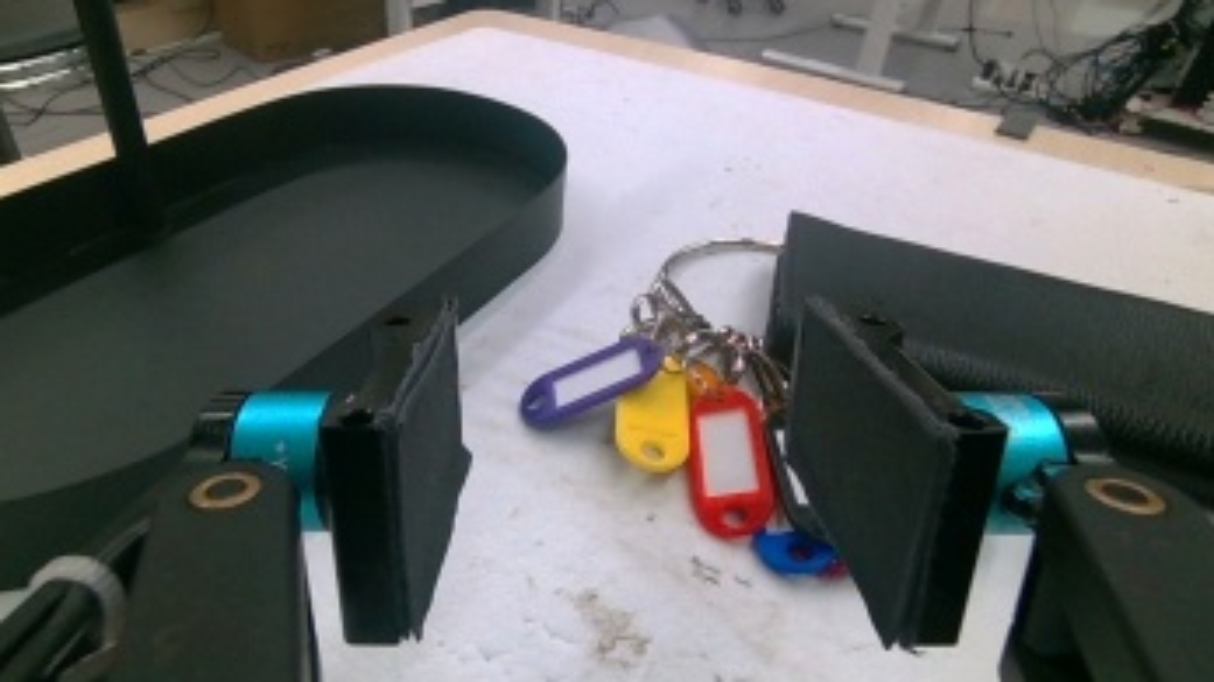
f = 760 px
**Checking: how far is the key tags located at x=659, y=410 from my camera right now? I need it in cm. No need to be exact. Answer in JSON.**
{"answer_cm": 22}

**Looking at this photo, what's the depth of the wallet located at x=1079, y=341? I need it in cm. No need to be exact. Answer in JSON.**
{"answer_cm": 24}

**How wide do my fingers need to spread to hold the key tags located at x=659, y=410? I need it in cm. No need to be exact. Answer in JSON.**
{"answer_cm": 2}

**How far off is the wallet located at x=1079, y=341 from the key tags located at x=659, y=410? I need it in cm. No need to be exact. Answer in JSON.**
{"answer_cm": 14}

